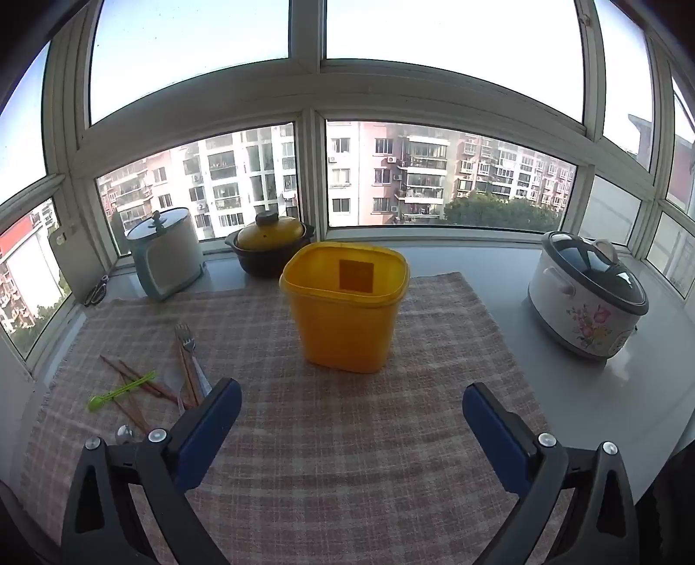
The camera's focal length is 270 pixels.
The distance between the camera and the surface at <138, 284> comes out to 54.7 cm.
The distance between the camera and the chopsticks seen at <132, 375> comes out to 33.2 cm.
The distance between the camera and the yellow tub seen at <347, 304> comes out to 27.3 cm.
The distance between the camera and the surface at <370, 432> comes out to 29.5 cm.
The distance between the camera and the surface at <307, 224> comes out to 62.8 cm.
